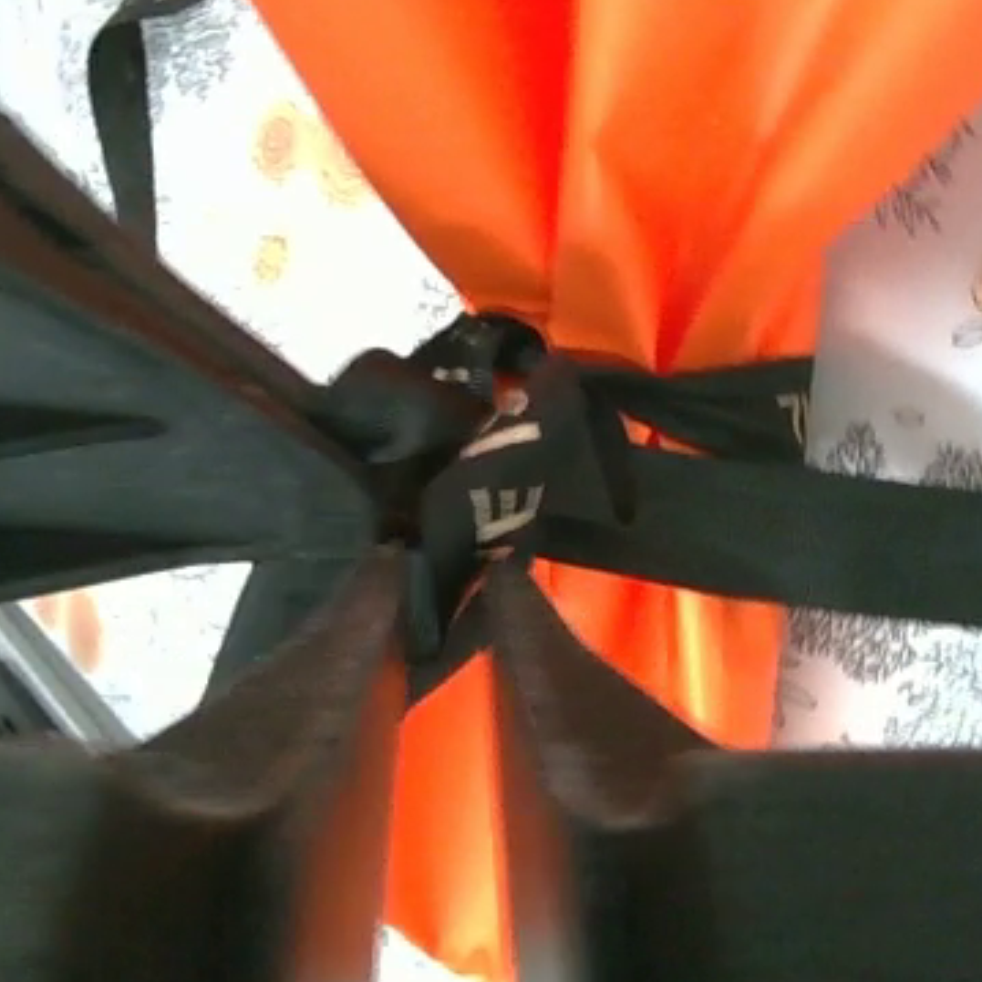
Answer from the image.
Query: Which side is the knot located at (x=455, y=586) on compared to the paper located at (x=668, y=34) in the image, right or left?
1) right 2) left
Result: 2)
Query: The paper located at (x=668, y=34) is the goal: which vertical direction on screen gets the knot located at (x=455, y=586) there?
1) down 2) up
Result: 2)
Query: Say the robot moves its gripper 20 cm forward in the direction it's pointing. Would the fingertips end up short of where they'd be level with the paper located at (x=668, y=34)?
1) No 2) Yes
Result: 1)
